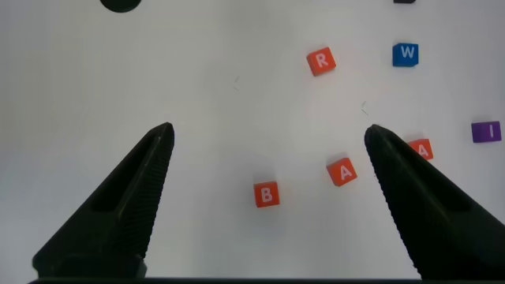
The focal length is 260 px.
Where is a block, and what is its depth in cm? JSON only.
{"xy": [319, 58], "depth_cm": 34.4}
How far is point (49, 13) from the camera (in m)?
0.33
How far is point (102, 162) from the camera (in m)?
0.33
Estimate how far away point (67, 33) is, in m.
0.33
